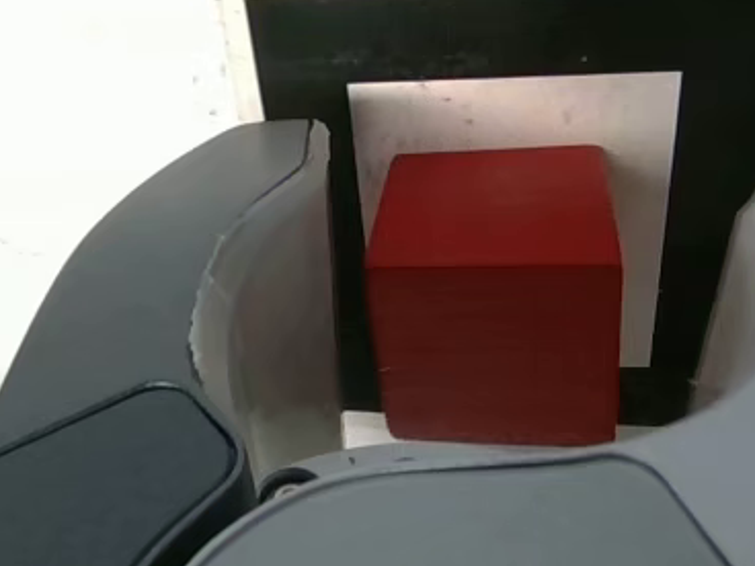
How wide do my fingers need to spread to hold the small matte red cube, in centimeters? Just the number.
4.0

